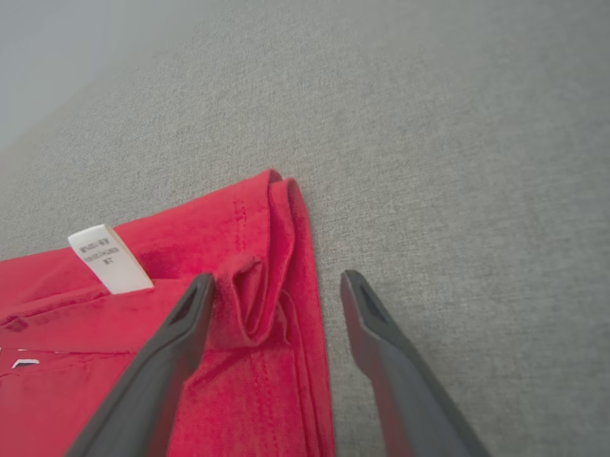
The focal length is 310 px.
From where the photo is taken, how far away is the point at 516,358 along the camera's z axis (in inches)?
3.56

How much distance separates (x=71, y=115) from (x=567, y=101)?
430 mm

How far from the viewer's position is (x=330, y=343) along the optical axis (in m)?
0.110

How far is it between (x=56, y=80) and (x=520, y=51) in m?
0.917

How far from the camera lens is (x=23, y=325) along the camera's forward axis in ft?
0.539

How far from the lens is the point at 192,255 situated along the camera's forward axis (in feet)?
0.440

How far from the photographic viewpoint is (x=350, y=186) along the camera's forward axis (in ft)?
0.428

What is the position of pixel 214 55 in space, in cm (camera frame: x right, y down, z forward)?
(-7.0, -13.4, 23.6)

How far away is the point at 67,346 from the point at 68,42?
2.479 ft

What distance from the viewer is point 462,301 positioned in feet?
0.331

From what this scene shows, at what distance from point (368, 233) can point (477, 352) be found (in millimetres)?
50

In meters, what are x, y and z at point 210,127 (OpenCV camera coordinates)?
(-0.058, -0.063, 0.190)

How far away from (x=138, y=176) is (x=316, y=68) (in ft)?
0.428

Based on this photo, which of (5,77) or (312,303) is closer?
(312,303)

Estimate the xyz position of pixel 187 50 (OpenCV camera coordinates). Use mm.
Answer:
(-105, -159, 270)

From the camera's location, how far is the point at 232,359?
118 millimetres

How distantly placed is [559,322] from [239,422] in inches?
4.05

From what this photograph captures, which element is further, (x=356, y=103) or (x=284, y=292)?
(x=356, y=103)

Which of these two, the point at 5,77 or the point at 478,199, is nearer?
the point at 478,199

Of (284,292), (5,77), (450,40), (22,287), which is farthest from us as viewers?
(5,77)

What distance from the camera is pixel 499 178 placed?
0.111 metres

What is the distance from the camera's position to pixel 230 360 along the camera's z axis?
11.8cm

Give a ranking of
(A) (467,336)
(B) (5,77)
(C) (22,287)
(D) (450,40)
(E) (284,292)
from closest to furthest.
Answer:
(A) (467,336) → (E) (284,292) → (D) (450,40) → (C) (22,287) → (B) (5,77)
